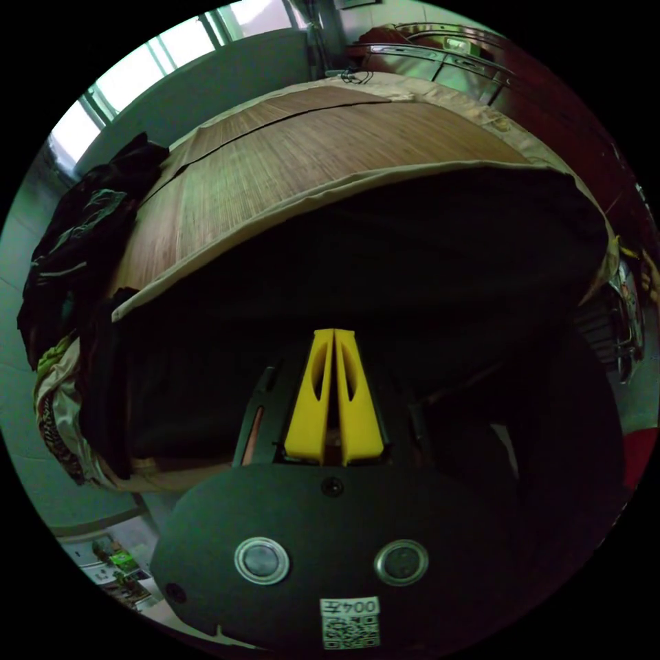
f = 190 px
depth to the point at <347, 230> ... 23.5 cm
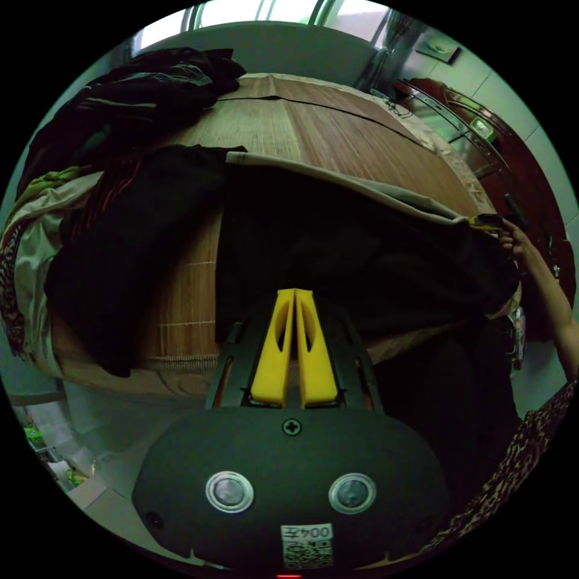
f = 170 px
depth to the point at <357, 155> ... 36.9 cm
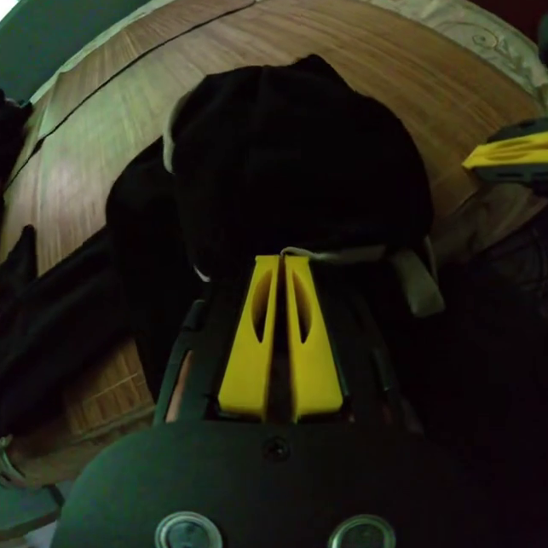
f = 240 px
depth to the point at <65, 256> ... 36.8 cm
